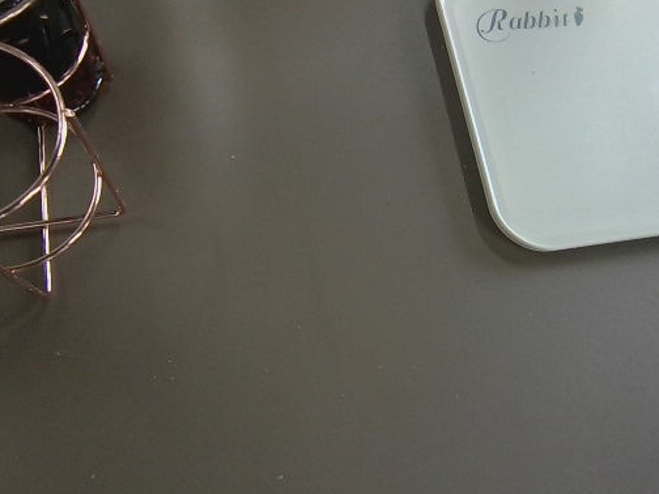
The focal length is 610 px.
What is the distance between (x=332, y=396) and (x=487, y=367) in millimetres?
93

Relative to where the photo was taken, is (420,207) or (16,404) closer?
(16,404)

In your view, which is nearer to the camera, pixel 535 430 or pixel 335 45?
pixel 535 430

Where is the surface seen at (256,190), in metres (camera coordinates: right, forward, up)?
(-0.044, 0.373, 0.035)

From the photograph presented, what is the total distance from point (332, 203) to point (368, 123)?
0.062 meters

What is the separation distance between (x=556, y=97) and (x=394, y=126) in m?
0.120

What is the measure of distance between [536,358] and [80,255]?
0.273 meters

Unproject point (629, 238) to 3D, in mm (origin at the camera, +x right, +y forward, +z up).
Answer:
(192, 385, 5)

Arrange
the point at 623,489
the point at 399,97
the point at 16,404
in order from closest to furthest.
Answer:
the point at 16,404, the point at 623,489, the point at 399,97

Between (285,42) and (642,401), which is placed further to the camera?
(285,42)

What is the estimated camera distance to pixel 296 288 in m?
0.358

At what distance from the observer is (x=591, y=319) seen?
375 millimetres

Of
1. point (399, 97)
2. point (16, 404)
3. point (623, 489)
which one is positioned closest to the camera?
point (16, 404)

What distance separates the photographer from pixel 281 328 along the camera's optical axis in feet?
1.150

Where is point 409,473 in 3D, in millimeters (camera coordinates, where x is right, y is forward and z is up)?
(44, 336, -124)

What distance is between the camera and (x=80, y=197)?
0.359 metres

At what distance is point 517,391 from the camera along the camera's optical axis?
1.168 feet

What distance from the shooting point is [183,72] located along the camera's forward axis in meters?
0.391

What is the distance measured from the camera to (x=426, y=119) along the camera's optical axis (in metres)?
0.403

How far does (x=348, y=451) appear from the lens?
0.335 metres

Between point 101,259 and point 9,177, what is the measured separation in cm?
7.4

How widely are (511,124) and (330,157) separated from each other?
12.7 centimetres

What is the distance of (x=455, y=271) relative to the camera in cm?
37.4
